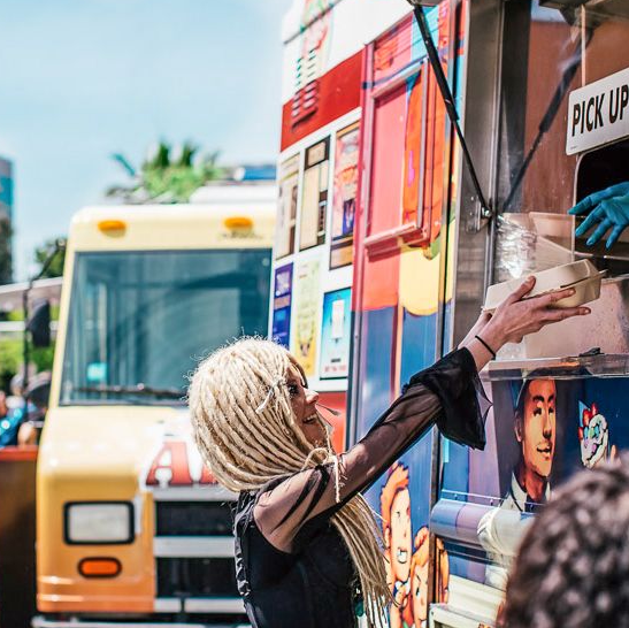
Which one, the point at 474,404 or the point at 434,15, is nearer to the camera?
the point at 474,404

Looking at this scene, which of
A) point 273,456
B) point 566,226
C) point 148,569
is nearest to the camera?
point 273,456

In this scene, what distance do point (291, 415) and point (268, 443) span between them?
0.27ft

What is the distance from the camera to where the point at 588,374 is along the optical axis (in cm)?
306

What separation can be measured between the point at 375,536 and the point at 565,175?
1212 millimetres

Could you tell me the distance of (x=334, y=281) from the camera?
4725 millimetres

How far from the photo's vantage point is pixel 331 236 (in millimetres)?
4750

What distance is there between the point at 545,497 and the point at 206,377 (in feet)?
3.00

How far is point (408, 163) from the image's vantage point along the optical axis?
4.09m

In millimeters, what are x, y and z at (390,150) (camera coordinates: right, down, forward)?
(243, -525, 4259)

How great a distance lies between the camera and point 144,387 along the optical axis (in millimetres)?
7898

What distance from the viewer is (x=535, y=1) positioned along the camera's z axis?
146 inches

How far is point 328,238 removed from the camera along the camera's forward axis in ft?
15.7

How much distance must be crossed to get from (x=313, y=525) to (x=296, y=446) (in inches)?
8.7

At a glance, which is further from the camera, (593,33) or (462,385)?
(593,33)

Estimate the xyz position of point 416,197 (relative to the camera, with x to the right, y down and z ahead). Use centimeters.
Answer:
(31, -35, 399)

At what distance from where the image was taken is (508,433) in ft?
11.3

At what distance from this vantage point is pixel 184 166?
121ft

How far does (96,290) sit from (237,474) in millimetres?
5333

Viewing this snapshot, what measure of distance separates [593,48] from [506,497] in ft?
4.02

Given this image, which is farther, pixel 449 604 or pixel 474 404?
pixel 449 604

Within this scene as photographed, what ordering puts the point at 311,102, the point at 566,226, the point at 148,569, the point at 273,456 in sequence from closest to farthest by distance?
the point at 273,456
the point at 566,226
the point at 311,102
the point at 148,569

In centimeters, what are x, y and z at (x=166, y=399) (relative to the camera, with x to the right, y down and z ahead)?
(-88, 51, 789)
